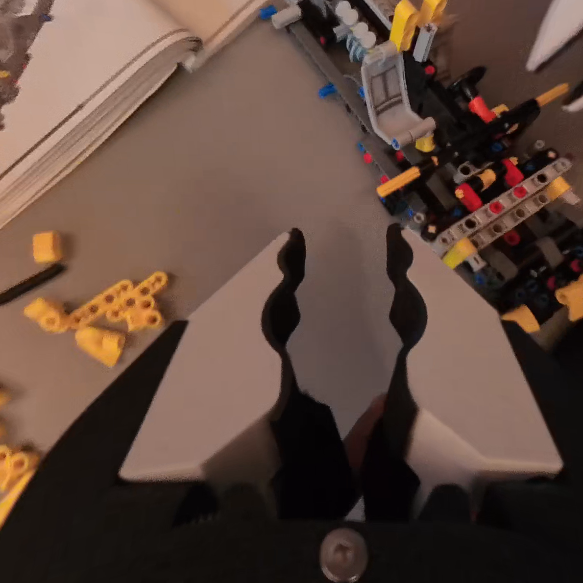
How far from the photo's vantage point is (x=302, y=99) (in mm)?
227

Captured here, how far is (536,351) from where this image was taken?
7.9 centimetres

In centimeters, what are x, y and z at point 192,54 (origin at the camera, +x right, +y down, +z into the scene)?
(-5.1, -13.2, 22.8)

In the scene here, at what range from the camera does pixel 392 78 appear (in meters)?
0.192

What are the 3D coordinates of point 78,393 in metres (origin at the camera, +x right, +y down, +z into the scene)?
(-0.091, 0.045, 0.195)

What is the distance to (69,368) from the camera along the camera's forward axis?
19.8 cm

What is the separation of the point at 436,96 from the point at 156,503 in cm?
19.9

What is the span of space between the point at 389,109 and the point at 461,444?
18.5 centimetres

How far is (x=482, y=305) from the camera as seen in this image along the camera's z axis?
0.093 metres

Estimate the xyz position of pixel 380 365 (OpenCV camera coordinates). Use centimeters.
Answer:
(4.6, 3.6, 18.9)

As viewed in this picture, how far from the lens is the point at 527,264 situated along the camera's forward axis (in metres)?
0.170

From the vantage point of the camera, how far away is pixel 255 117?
22.5 centimetres

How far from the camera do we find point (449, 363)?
7.9 centimetres

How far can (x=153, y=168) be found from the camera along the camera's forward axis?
0.221 metres
